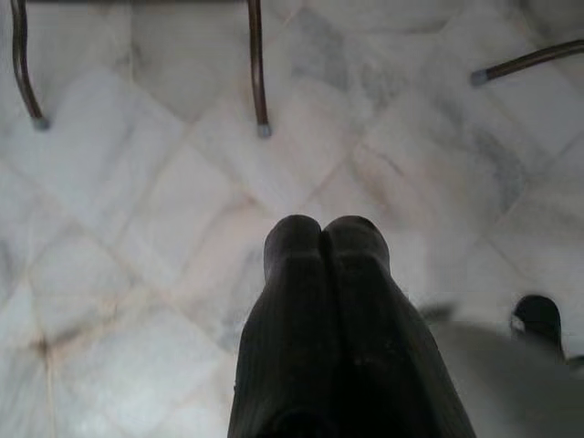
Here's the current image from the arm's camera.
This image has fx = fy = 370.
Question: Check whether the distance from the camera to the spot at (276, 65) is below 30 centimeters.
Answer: no

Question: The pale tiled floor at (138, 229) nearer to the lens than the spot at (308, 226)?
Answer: no

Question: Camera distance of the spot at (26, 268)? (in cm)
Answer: 69.3 centimeters

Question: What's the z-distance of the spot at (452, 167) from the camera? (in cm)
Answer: 62.7 centimeters

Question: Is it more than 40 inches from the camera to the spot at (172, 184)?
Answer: no

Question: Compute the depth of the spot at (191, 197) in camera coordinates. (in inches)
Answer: 26.3 inches

